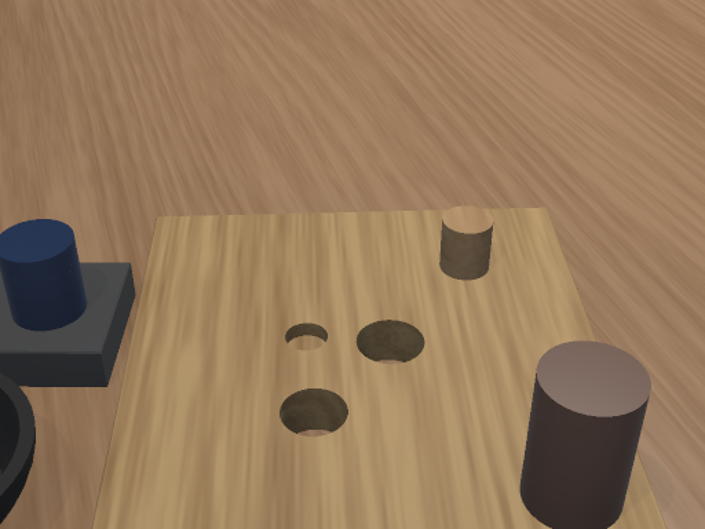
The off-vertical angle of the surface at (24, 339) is 90 deg.
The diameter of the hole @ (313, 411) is 2 cm.
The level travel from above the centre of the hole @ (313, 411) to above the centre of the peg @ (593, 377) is 7 cm.
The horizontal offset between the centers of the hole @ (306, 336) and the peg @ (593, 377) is 9 cm.
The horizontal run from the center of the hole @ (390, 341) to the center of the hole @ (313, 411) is 4 cm.
